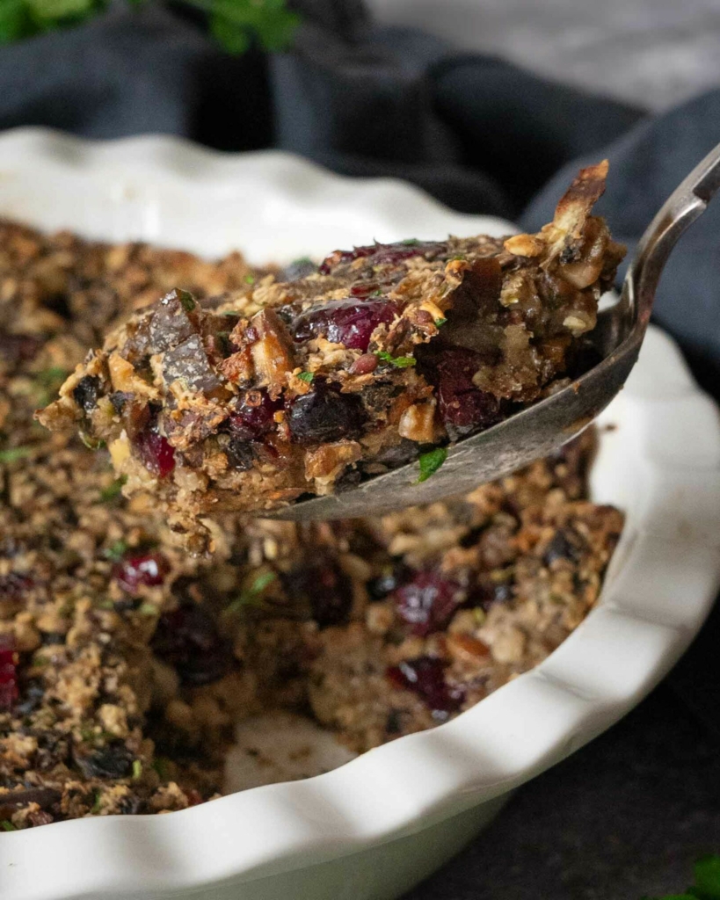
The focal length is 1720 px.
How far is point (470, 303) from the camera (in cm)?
24.8
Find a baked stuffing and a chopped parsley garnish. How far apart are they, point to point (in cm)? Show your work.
Baked stuffing: at (337, 366), depth ≈ 24.2 cm
Chopped parsley garnish: at (252, 593), depth ≈ 30.9 cm
Difference in the image plane ≈ 4.1 cm
Depth difference = 30.9 - 24.2 = 6.7 cm
Distance = √(difference in the image plane² + depth difference²) = √(4.1² + 6.7²) = 7.9 cm
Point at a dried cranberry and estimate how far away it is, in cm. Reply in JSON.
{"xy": [345, 322], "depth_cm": 24.5}
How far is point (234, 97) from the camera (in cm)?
41.1
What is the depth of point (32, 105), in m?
0.40
